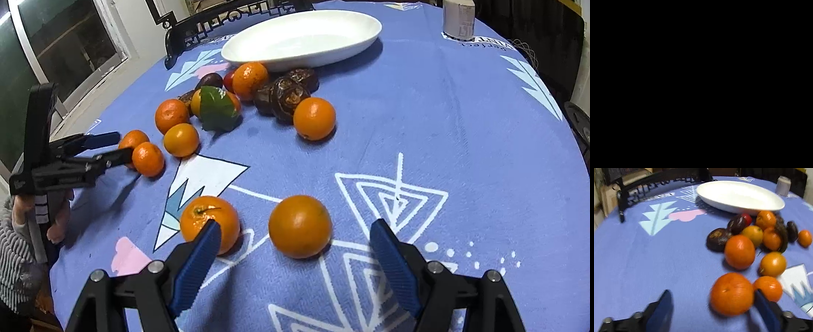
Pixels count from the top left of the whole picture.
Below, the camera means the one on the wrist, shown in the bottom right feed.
- narrower than 3 cm, the large orange located at (732, 294)?
= No.
- how far away is the empty white plate located at (739, 195) from the camera in this shot
Give it in centimeters. No need to be exact.
= 34
- depth from camera for the large orange located at (732, 294)
Give it in centimeters. No need to be exact.
= 10
- Based on this photo, what's the distance between the large orange located at (732, 294) and the empty white plate located at (739, 195) (centimeters)? No need to be exact.
= 34
